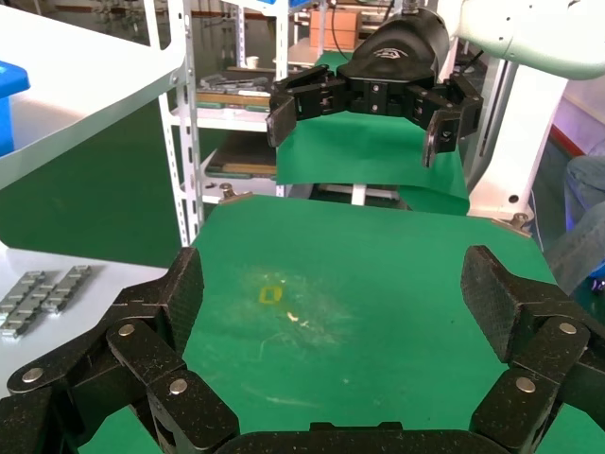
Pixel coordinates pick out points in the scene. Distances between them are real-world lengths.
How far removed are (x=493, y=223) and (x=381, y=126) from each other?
2.187ft

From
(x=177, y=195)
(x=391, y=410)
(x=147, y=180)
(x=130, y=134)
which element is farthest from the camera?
(x=130, y=134)

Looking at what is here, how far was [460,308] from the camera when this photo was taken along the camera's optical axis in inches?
23.44

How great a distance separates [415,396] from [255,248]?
341 mm

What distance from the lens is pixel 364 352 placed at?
51.9cm

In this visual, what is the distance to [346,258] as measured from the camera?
680 millimetres

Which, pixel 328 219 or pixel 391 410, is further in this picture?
pixel 328 219

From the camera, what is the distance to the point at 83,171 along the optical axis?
2.618 metres

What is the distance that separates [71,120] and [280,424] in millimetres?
386

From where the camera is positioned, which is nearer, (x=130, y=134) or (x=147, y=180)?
(x=147, y=180)

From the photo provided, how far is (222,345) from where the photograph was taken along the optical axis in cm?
51.4

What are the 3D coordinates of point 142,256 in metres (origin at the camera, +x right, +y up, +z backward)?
(-0.752, -0.140, -1.927)

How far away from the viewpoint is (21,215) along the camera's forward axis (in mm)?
2177

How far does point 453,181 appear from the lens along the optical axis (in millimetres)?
1324

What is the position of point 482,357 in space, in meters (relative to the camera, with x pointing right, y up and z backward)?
(0.231, -0.168, -0.523)

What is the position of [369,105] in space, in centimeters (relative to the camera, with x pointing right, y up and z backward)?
(5.5, 10.1, -34.3)

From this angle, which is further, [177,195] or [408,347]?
[177,195]

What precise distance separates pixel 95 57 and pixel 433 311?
0.614 metres

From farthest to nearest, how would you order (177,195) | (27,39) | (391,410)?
(177,195), (27,39), (391,410)

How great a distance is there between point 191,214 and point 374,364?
0.410 meters

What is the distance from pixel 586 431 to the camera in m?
0.442

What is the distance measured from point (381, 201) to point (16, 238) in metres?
1.888

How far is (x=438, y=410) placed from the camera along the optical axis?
1.502 ft
